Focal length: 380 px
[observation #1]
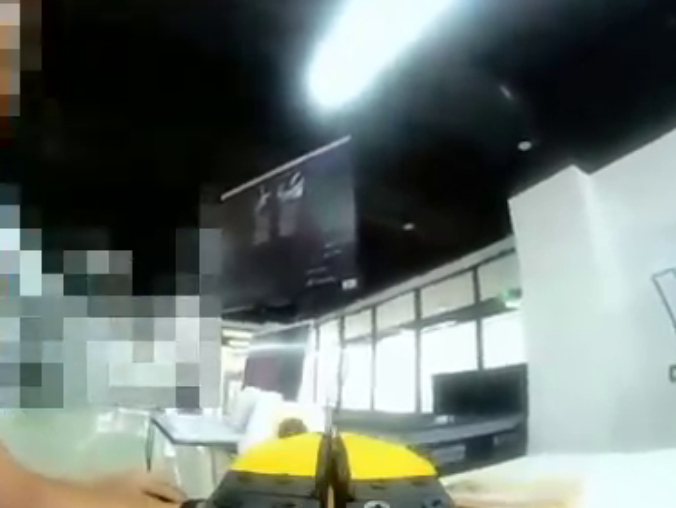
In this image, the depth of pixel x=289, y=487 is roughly 8 cm.
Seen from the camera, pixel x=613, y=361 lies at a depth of 199 cm.
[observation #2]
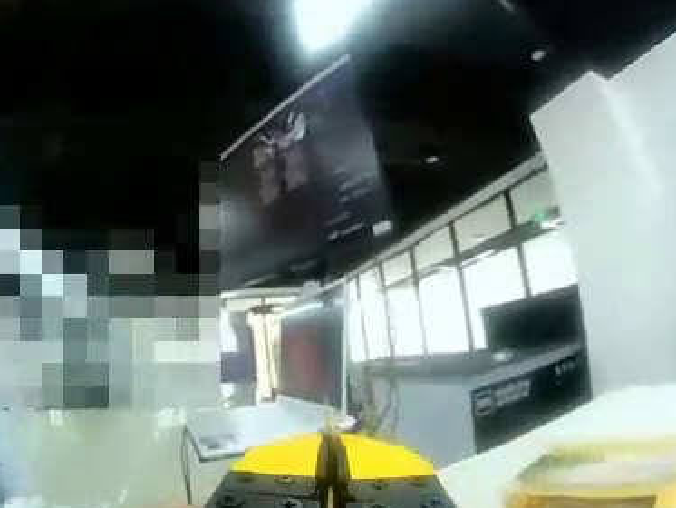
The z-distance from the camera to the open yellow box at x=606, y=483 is 29 cm.
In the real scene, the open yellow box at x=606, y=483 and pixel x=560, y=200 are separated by 262 cm, point to point.
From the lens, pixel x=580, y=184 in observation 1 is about 244 cm away.
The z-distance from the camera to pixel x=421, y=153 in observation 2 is 327 cm.
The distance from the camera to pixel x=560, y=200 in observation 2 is 245 cm.
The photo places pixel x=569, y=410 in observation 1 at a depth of 213 cm.
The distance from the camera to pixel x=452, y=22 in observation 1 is 184 cm.
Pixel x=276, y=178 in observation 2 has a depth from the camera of 75 cm.
